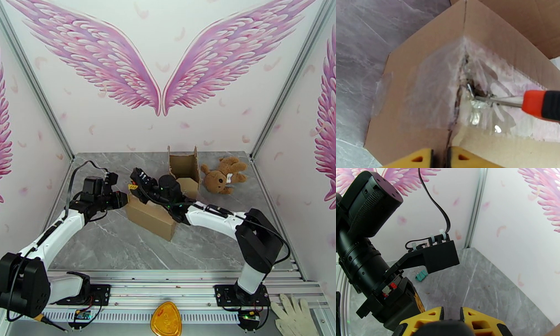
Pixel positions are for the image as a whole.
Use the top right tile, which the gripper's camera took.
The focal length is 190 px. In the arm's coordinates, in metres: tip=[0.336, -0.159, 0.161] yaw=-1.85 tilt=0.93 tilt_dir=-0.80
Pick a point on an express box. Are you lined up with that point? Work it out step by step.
Express box: pixel (415, 65)
Spot straight below the gripper: (374, 129)
Error right in the image ≈ 0.004 m
Error up in the image ≈ 0.060 m
Image right, in the arm's axes = (cos(yaw), sin(yaw)) = (cos(-1.85), sin(-1.85)) = (-0.276, -0.961)
Image up, in the arm's axes = (-sin(yaw), cos(yaw)) = (0.961, -0.276)
Move = error right * image right + error up * image up = 0.004 * (-0.276, -0.961) + 0.060 * (0.961, -0.276) = (0.057, -0.020) m
New position = tip + move = (0.336, -0.159) + (0.057, -0.020) = (0.393, -0.179) m
Length of the move = sqrt(0.057^2 + (-0.020)^2) = 0.060 m
Lined up (within 0.02 m)? 0.060 >= 0.02, so no
